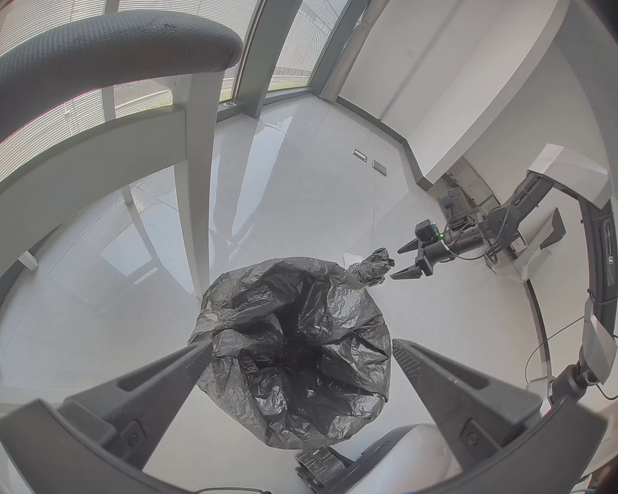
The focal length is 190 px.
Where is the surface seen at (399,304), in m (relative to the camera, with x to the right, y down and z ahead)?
(0.339, 0.212, 0.664)

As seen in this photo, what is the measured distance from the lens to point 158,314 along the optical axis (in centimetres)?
32.3

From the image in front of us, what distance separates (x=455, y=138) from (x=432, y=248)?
1.542 meters

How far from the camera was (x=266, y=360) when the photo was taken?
0.204m

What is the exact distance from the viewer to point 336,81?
1744 millimetres

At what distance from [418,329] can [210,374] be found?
2.402ft

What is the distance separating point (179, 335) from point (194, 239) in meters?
0.264

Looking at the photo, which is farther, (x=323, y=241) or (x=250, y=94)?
(x=250, y=94)

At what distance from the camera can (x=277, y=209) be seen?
64.9 centimetres

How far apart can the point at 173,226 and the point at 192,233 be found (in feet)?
1.141

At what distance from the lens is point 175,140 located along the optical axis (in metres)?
0.105

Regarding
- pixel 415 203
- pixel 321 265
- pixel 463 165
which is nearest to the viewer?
pixel 321 265

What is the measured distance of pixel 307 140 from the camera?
1060mm

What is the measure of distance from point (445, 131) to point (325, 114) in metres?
1.115

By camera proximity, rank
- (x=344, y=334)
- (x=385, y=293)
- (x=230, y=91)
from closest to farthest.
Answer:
(x=344, y=334) → (x=385, y=293) → (x=230, y=91)

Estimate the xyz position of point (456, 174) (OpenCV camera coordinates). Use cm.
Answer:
(191.8, -94.0, 204.5)

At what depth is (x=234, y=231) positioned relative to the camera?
0.532 metres

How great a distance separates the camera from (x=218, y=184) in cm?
59.8

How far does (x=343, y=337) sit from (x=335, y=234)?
51.6 cm

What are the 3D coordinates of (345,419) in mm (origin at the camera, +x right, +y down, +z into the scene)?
(42, 186, 161)

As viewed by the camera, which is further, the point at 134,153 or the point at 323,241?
the point at 323,241

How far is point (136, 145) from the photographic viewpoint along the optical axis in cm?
8.1
